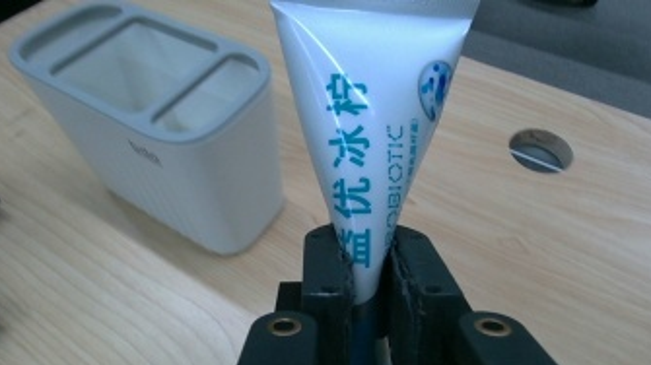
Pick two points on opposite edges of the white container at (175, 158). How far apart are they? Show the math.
Physical span: about 16.7 cm
Edge pixels: (33, 31), (278, 178)
Span in pixels = sqrt((278 - 33)^2 + (178 - 31)^2) = 286 px
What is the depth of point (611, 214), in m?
0.305
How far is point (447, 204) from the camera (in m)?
0.311
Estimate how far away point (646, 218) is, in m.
0.302
